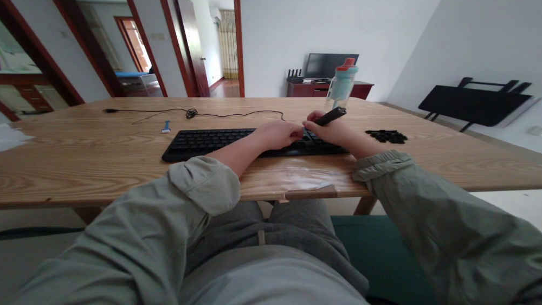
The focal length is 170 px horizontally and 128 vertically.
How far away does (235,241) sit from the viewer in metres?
0.412

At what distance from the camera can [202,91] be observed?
111.83 inches

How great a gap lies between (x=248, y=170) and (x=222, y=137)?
0.140 metres

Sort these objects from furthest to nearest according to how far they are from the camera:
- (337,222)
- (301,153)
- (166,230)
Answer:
(337,222)
(301,153)
(166,230)

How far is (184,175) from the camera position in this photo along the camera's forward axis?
0.685 feet

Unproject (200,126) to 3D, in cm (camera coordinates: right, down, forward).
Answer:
(-22.0, -10.8, 49.8)

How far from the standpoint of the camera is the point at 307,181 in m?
0.311

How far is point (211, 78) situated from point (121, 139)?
459.5 cm

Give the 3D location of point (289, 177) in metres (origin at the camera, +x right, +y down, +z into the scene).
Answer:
(0.033, 0.060, 0.318)

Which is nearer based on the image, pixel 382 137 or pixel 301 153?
pixel 301 153

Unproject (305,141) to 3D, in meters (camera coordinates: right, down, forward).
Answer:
(0.082, -0.035, 0.410)

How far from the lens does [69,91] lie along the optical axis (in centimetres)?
181.5

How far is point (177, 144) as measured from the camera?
373 millimetres

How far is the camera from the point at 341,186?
309 mm

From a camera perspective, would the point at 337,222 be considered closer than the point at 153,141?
No

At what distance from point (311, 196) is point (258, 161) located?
0.135 m

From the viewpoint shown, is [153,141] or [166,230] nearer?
[166,230]

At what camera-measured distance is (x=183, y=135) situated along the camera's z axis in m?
0.407

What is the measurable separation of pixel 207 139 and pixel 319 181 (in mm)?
275

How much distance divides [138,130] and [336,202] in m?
0.918

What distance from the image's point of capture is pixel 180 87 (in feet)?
7.721

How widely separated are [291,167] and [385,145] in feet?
0.884

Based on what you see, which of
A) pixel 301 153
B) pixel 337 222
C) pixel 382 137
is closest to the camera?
pixel 301 153
